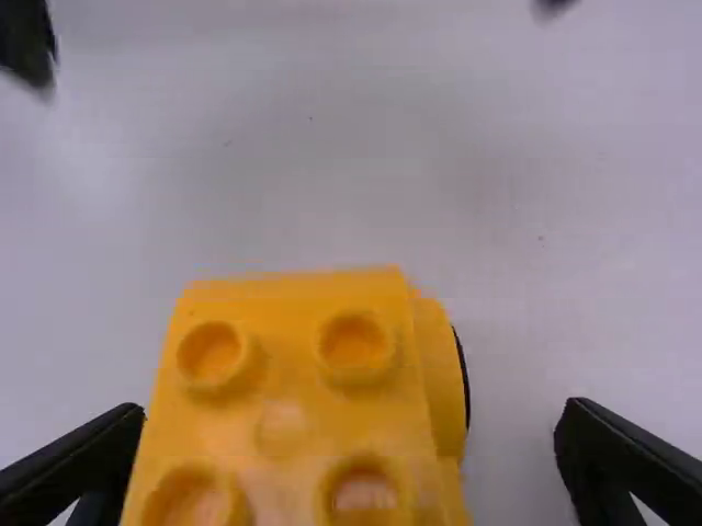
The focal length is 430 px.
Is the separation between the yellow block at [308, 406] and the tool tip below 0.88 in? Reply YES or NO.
NO.
